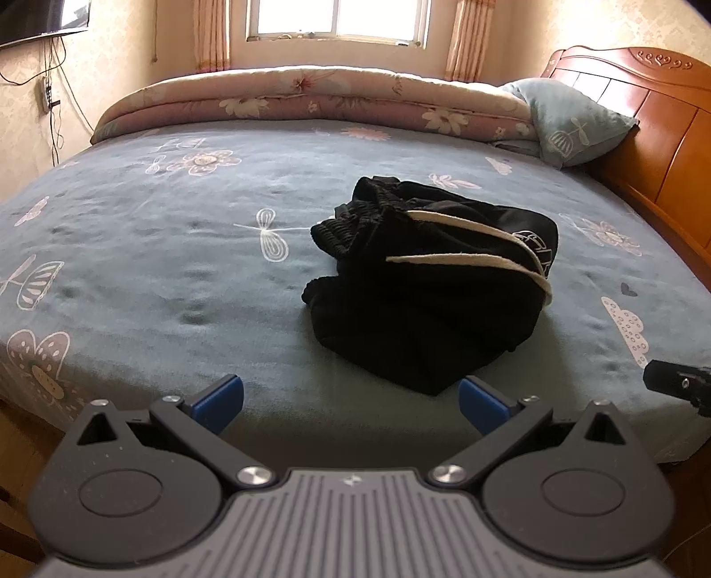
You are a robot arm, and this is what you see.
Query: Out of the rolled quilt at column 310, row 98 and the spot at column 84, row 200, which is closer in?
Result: spot at column 84, row 200
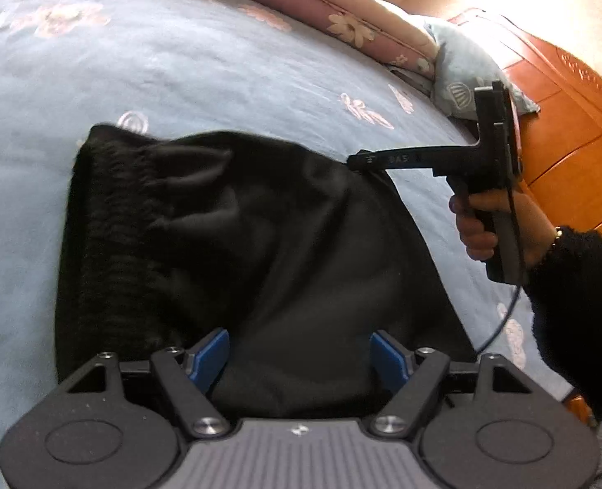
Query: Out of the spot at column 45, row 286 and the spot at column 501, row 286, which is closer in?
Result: spot at column 45, row 286
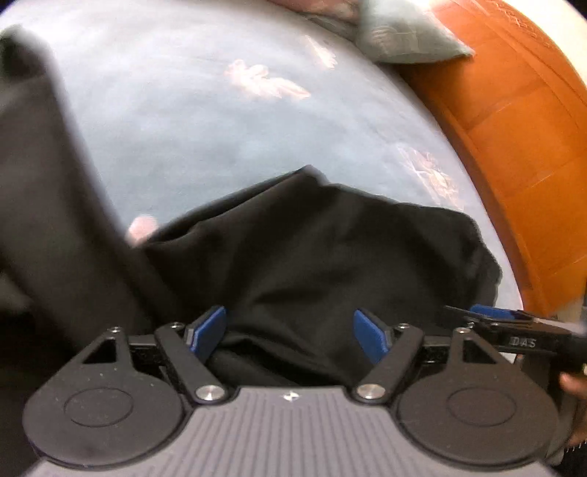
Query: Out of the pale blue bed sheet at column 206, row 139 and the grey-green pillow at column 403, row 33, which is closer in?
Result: pale blue bed sheet
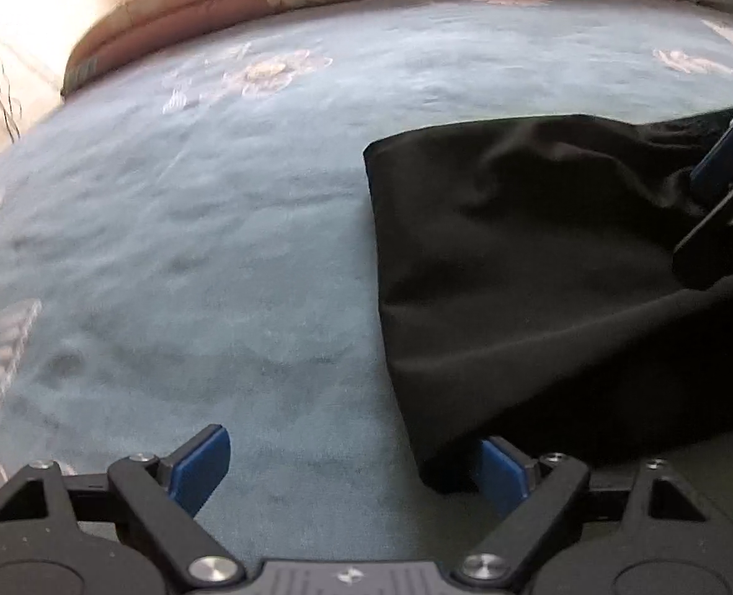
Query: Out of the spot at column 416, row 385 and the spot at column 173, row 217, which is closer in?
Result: spot at column 416, row 385
